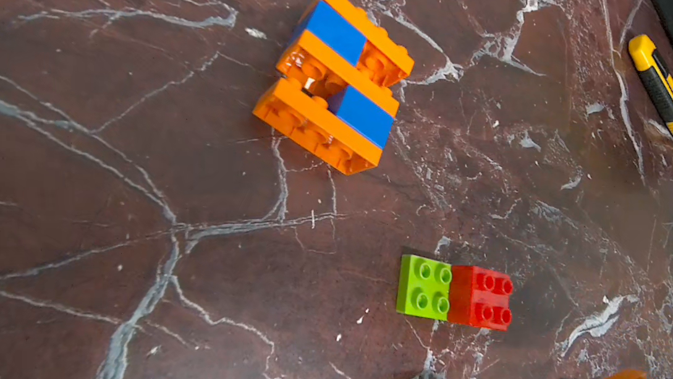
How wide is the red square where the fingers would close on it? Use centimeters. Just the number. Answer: 3.6
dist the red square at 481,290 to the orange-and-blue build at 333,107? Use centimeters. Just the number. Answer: 13.2
